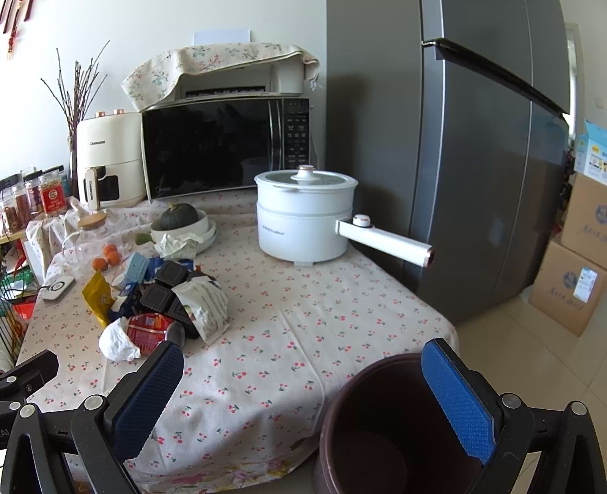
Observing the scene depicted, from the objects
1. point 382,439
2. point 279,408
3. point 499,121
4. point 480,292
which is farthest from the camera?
point 480,292

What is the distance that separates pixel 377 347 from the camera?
1.232 ft

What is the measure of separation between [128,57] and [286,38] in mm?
632

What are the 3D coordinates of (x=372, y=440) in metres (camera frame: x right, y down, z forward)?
(0.138, 0.363, 0.418)

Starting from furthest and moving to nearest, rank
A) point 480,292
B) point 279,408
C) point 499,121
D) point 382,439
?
point 480,292
point 499,121
point 382,439
point 279,408

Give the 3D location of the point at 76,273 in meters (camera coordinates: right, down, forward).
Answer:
(-0.602, 0.052, 0.527)

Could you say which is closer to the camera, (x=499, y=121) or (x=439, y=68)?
(x=439, y=68)

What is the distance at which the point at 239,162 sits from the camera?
27.75 inches

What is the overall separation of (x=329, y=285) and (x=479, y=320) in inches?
26.05

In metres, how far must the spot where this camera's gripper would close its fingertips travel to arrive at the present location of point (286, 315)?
0.328

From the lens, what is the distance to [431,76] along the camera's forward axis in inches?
18.61

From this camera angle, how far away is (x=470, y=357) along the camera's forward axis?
0.648m

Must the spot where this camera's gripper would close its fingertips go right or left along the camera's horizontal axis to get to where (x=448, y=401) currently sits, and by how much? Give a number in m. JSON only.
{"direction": "right", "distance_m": 0.052}

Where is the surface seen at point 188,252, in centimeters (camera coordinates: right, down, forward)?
(-21.5, -0.3, 47.6)

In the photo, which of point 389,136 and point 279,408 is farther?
point 389,136

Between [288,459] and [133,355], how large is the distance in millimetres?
289

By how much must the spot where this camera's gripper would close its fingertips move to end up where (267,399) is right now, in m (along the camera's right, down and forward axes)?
(-0.043, 0.138, 0.157)

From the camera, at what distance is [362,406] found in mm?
336

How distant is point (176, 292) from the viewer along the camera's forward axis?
1.201 feet

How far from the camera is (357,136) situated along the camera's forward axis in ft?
2.638

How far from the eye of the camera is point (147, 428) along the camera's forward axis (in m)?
0.064

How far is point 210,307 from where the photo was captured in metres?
0.389

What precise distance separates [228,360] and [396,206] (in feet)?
1.846

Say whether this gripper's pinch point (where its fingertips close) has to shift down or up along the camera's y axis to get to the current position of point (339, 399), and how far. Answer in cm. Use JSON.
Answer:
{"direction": "down", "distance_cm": 13.5}

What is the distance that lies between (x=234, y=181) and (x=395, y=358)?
611mm

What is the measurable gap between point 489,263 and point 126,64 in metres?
1.509

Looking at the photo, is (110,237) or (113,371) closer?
(113,371)
